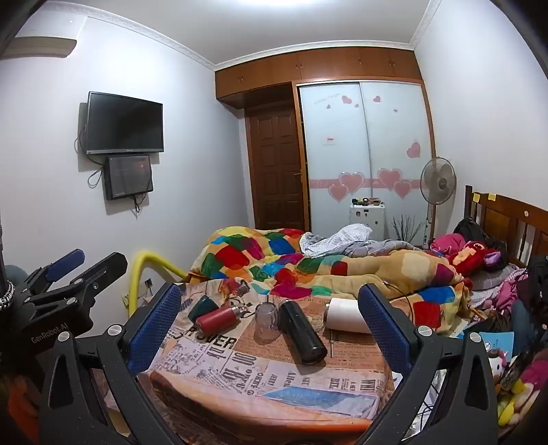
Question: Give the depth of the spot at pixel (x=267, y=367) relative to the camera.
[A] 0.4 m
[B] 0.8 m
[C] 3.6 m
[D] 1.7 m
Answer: [A] 0.4 m

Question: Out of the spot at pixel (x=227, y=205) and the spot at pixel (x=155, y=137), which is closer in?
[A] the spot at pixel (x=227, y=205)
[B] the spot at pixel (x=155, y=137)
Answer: [B] the spot at pixel (x=155, y=137)

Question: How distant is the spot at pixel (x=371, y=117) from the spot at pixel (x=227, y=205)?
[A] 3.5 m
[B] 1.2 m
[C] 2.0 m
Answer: [C] 2.0 m

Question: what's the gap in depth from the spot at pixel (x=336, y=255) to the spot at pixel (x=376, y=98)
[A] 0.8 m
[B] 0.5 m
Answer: [A] 0.8 m

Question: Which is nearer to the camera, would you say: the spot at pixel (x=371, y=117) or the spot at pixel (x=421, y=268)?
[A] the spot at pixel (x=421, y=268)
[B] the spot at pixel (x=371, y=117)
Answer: [A] the spot at pixel (x=421, y=268)

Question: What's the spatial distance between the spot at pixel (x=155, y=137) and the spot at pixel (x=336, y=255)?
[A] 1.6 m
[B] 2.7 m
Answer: [A] 1.6 m

